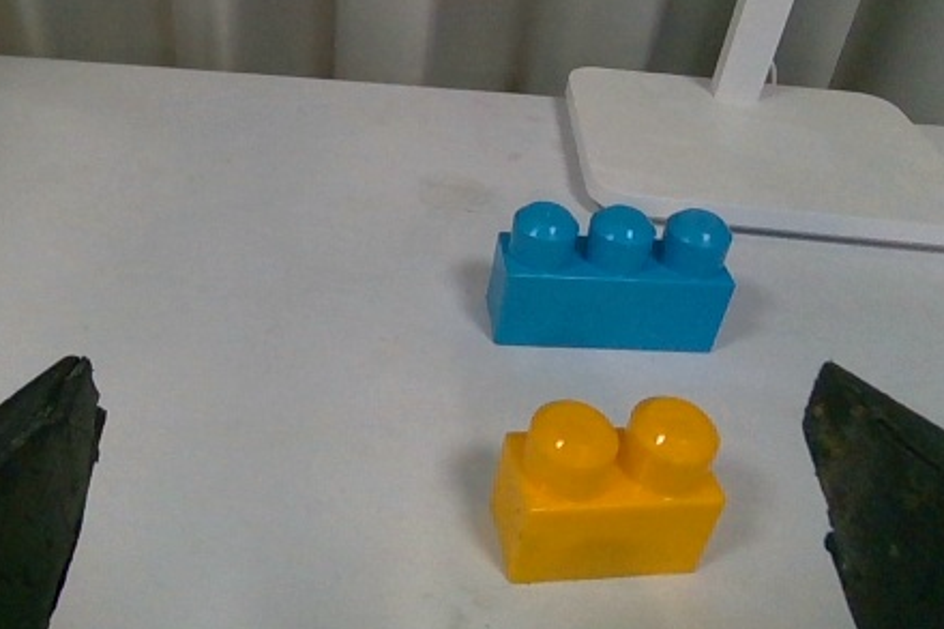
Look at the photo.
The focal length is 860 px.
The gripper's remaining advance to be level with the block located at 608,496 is 10.4 centimetres.
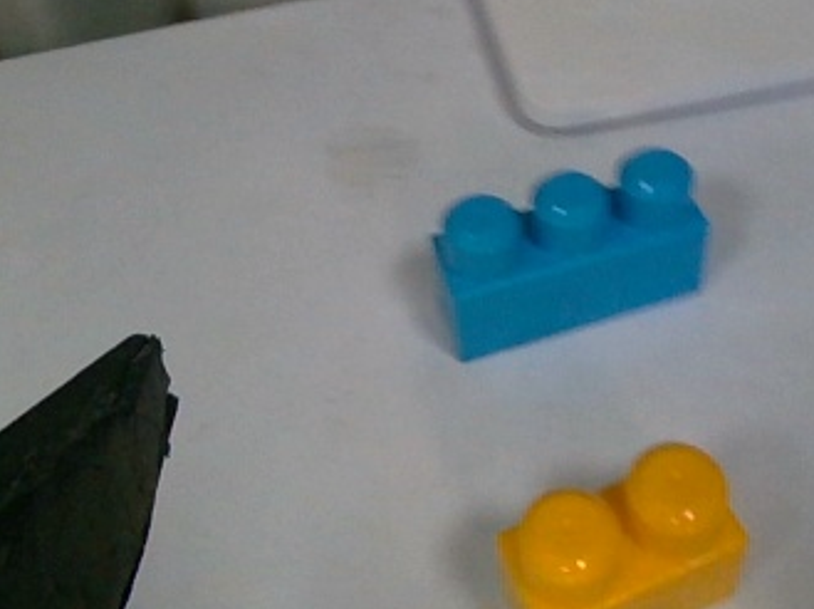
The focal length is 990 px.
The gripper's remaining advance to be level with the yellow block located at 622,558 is 9.2 centimetres.
